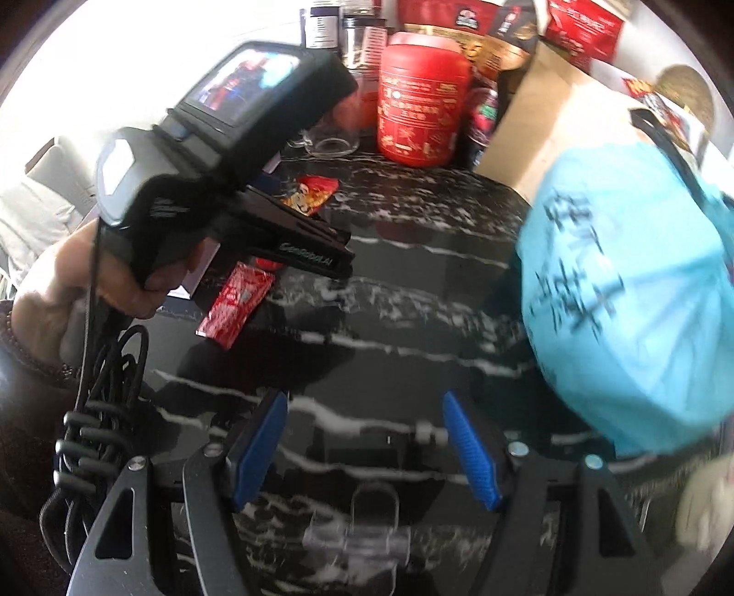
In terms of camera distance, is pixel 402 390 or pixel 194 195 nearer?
pixel 194 195

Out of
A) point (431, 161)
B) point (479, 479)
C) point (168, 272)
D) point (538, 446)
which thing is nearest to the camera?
point (479, 479)

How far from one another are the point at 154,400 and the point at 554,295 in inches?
11.09

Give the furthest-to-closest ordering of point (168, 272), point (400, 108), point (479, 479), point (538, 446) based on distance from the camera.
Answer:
point (400, 108), point (538, 446), point (168, 272), point (479, 479)

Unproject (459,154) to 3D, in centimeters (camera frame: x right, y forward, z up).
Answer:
(12.4, 31.0, 21.3)

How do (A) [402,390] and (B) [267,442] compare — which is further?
(A) [402,390]

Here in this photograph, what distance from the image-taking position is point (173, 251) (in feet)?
0.32

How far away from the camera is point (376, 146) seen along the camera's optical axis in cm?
34.0

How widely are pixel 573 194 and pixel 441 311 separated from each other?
12.8 centimetres

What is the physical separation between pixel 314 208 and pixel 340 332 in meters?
0.12

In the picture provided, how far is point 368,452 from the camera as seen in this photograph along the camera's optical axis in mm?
159

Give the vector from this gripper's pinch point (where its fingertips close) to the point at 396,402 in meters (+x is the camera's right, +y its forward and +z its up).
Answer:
(0.019, 0.046, -0.018)

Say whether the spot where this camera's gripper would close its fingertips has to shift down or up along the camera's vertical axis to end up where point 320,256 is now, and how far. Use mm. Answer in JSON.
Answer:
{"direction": "up", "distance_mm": 68}

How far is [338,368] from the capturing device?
18.6cm

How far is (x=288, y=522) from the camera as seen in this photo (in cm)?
13.4

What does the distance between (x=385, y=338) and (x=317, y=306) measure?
5.7cm

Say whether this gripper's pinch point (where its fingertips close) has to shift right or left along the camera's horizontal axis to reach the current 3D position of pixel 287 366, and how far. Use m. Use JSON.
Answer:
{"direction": "left", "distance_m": 0.054}

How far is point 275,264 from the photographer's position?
227 millimetres

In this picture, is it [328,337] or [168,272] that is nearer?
[168,272]

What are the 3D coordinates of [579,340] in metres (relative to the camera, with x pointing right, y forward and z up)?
(0.123, 0.127, -0.013)

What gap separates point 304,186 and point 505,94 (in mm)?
235

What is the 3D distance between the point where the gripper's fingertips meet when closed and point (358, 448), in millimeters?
54

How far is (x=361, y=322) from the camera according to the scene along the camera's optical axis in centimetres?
20.4

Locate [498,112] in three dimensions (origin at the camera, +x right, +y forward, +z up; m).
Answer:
(0.143, 0.215, 0.218)

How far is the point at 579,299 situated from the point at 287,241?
14.7 centimetres

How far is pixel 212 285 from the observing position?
0.22 meters

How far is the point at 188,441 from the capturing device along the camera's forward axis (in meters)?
0.16
